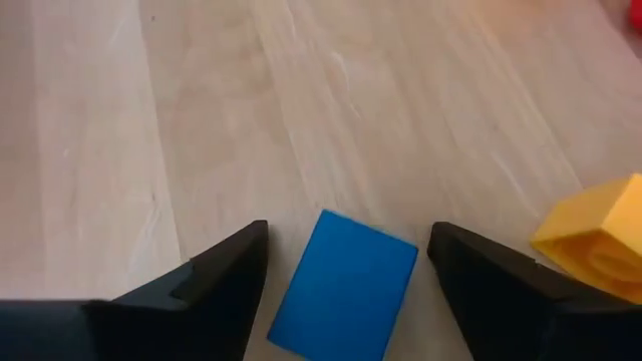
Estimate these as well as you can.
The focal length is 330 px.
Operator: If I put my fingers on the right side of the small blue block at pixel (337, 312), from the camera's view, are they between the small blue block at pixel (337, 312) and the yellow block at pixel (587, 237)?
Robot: yes
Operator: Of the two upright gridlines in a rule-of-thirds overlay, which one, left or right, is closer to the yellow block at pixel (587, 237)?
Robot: right
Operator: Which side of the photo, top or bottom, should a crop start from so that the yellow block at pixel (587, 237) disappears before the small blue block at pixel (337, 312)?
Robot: top
